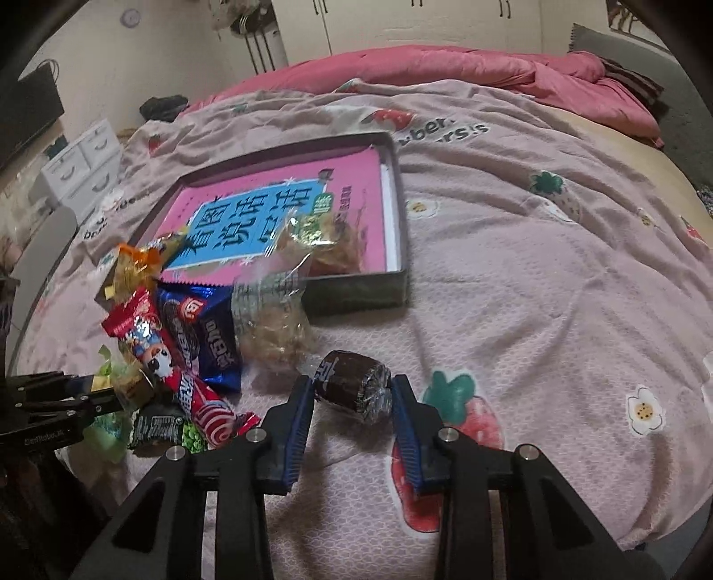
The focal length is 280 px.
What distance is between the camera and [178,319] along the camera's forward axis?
143 millimetres

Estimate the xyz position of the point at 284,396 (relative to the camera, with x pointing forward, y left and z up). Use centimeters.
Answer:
(15.0, 4.0, -4.9)

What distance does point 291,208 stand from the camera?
0.249 metres

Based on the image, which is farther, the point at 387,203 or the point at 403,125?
the point at 403,125

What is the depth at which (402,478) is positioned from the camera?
11.0cm

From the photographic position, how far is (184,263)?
23.2 centimetres

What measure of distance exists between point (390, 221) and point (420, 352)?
118 millimetres

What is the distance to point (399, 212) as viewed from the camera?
0.196m

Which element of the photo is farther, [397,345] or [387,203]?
[387,203]

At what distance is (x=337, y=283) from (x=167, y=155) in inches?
25.38

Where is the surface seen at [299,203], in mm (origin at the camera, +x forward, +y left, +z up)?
(252, 53, 107)

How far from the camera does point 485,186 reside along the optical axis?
0.225 meters

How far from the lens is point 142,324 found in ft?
0.407

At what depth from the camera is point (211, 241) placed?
243mm

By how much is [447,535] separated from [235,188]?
0.370 metres

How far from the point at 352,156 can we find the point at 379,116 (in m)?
0.105

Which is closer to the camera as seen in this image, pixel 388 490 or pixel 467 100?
pixel 388 490
